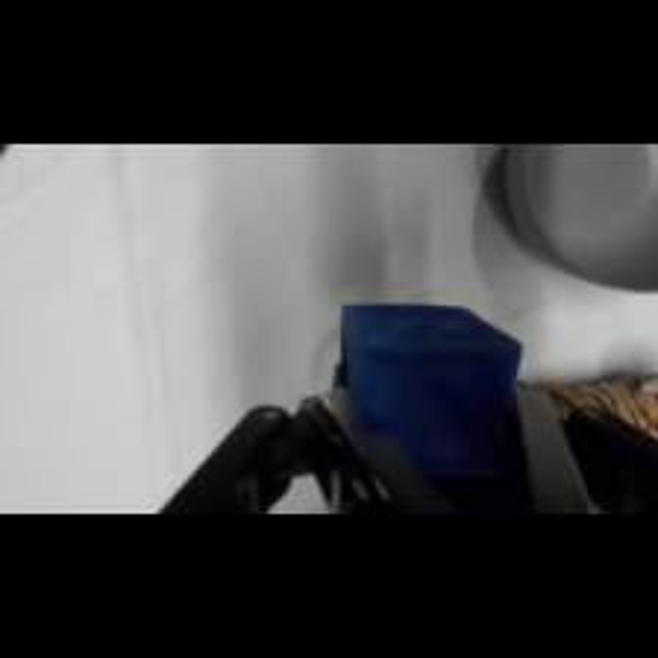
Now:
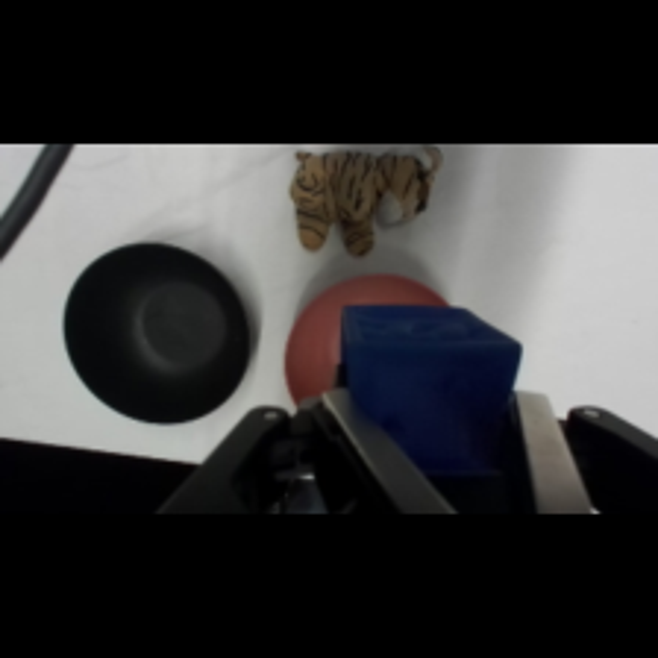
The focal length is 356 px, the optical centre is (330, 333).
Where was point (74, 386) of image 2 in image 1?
out of view
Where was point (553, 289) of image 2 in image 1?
out of view
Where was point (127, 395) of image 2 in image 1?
out of view
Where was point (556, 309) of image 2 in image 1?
out of view
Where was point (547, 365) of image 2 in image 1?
out of view
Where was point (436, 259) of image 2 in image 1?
out of view
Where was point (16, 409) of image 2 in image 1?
out of view
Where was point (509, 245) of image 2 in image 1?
out of view
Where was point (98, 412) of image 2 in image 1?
out of view
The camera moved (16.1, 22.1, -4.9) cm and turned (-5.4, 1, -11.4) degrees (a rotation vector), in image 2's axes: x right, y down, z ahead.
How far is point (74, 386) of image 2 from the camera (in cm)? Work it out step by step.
Match in image 1: out of view, so can't triangulate
Depth ≈ 40.3 cm
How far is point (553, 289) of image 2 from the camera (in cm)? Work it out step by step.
Match in image 1: out of view, so can't triangulate
Depth ≈ 38.2 cm
